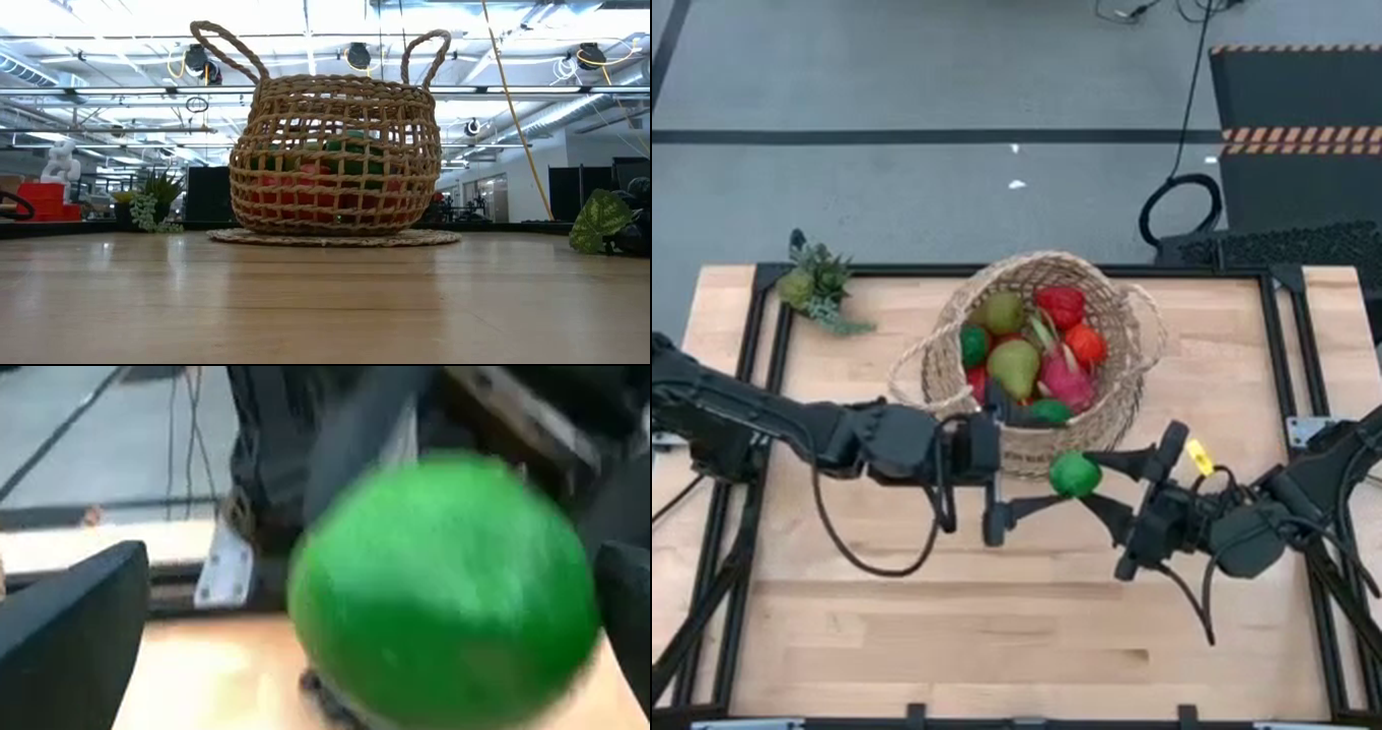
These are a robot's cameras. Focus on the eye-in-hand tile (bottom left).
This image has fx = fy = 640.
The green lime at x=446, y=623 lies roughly 2.3 centimetres from the fingertips.
